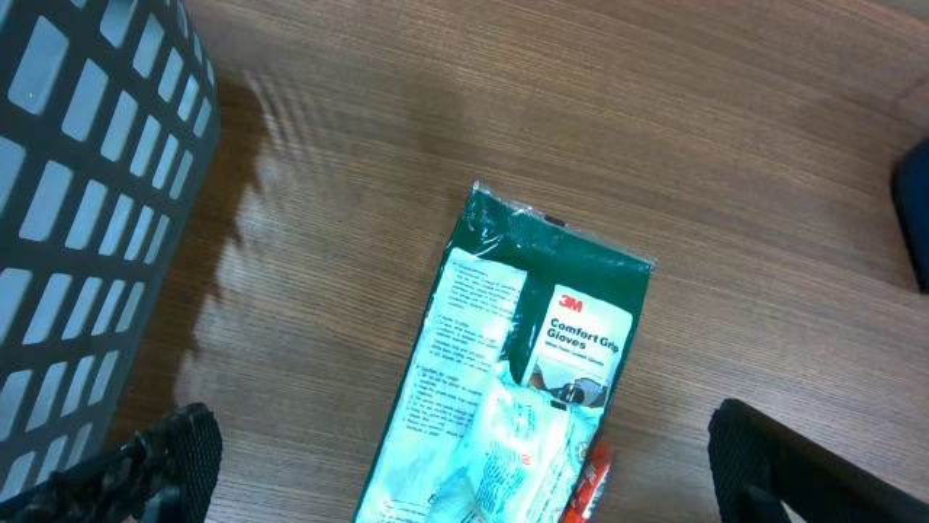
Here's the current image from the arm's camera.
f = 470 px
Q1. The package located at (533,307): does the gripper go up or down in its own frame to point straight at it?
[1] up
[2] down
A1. 2

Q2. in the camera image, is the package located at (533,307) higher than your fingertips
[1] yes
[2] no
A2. 1

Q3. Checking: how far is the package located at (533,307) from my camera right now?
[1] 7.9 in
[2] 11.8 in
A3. 2

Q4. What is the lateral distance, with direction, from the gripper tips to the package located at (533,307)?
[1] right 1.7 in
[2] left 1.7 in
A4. 1

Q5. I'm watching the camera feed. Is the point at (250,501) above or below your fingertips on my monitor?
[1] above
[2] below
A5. 2

